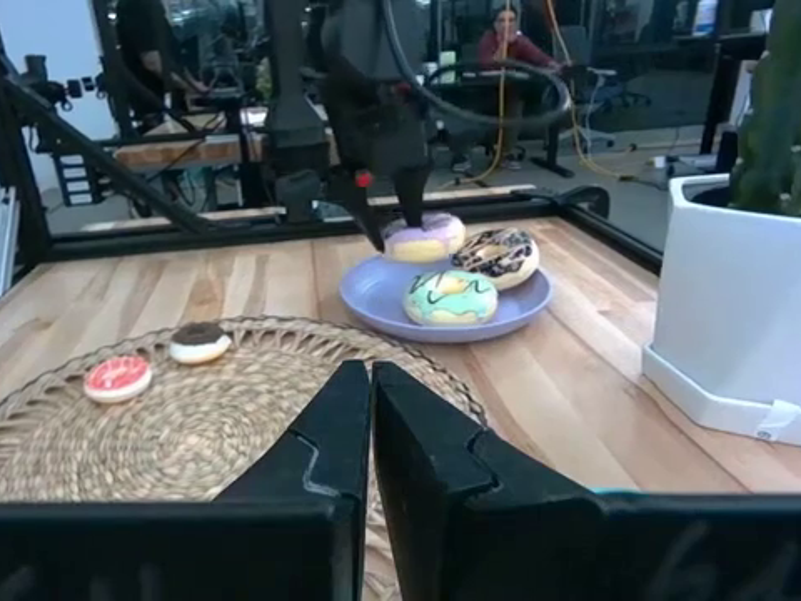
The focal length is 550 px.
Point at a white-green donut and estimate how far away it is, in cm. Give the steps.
Position in the image: (453, 297)
Edge pixels: (404, 297), (496, 297)
Apparent span = 496 - 404 = 92 px
True span ≈ 7.9 cm
Depth = focal length × true span / apparent span = 550 × 7.9 / 92 = 47.2 cm
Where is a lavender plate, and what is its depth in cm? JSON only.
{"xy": [374, 284], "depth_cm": 56.7}
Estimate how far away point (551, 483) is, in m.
0.061
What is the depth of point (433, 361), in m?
0.431
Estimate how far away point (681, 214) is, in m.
0.328
